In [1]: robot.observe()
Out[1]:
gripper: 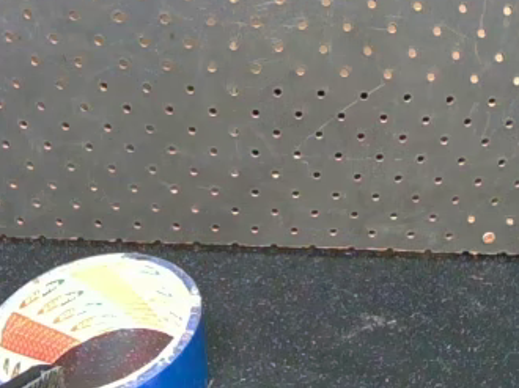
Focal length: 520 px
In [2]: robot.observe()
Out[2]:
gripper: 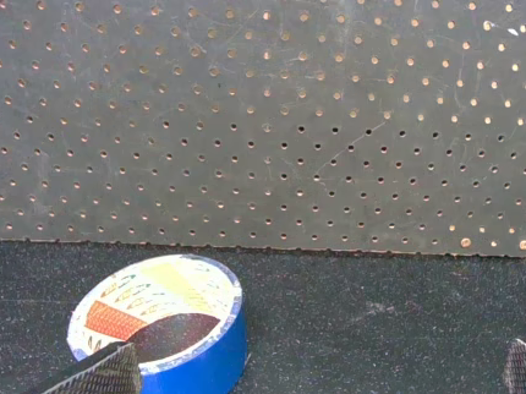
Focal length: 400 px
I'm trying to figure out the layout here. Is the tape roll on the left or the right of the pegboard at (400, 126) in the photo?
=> left
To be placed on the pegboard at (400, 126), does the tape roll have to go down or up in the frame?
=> up
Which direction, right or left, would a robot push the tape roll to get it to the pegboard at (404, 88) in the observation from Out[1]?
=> right
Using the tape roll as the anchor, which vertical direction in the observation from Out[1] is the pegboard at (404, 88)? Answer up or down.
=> up
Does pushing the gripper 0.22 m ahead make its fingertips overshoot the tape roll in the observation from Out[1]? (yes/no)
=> Yes
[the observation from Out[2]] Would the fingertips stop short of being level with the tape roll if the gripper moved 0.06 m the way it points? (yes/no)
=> Yes
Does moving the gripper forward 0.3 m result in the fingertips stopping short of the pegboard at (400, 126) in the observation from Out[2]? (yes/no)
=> No
